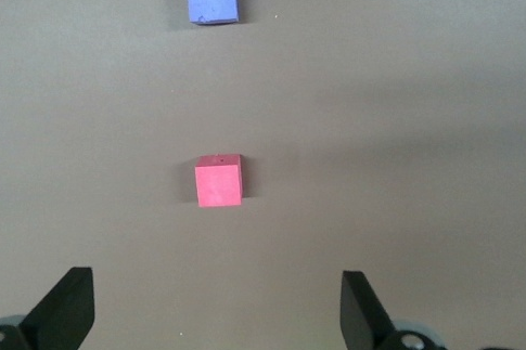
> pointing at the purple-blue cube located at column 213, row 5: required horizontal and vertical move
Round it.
Needs 0.03 m left and 0.20 m up to point at the purple-blue cube located at column 213, row 5.
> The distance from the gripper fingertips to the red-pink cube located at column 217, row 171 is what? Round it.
0.42 m away.
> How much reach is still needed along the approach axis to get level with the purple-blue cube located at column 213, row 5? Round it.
Around 0.39 m forward.
